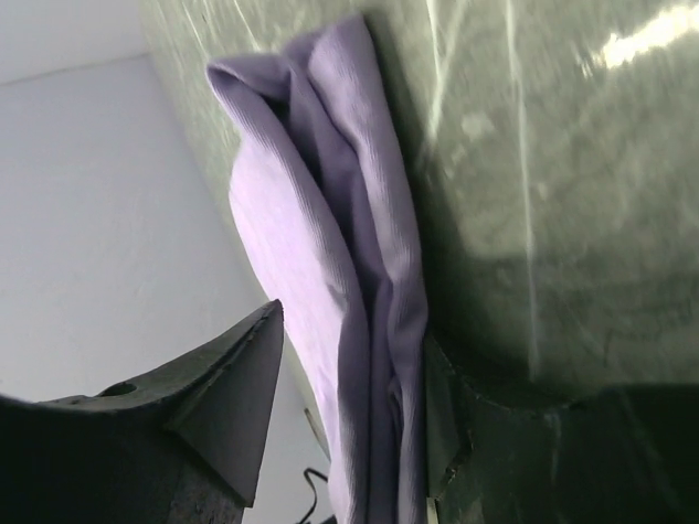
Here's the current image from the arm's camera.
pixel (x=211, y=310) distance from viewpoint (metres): 0.79
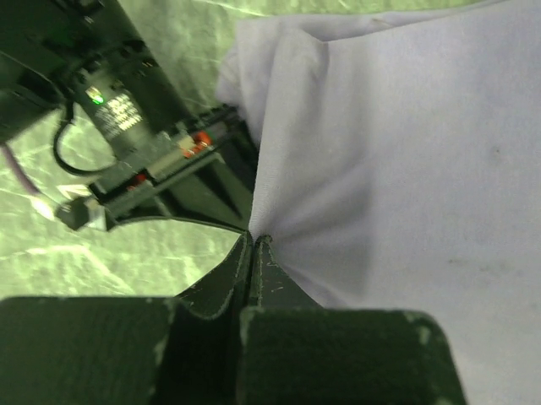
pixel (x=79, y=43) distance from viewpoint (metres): 0.18
